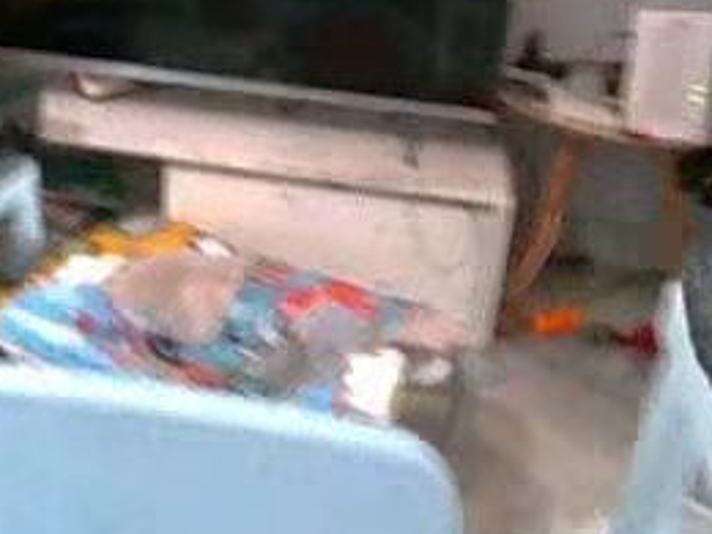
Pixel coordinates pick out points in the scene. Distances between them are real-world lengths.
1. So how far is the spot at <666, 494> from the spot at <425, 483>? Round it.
As the crow flies, the spot at <666, 494> to the spot at <425, 483> is 28 inches.
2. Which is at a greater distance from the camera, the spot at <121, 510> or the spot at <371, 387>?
As for the spot at <121, 510> and the spot at <371, 387>, the farther away is the spot at <371, 387>.
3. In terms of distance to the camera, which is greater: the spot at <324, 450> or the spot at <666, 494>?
Between the spot at <666, 494> and the spot at <324, 450>, the one that lies farther from the camera is the spot at <666, 494>.
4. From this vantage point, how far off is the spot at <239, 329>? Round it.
The camera is separated from the spot at <239, 329> by 61 inches.
